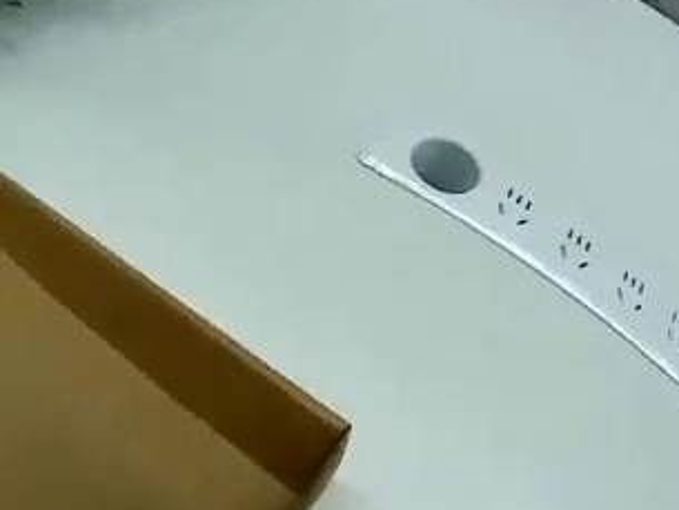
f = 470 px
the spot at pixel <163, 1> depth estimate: 14 in
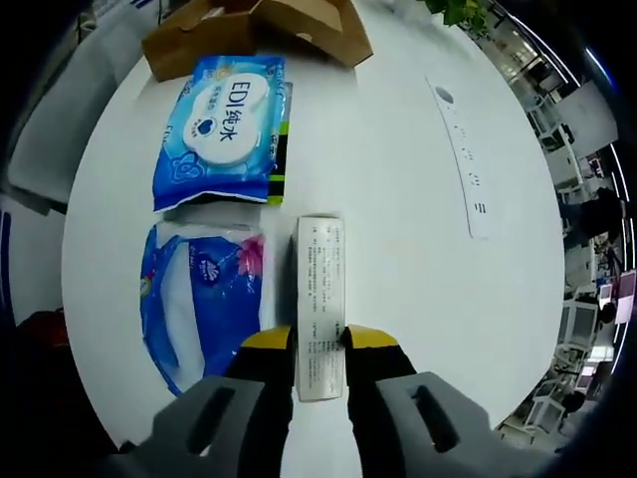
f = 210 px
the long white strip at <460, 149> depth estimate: 9 in
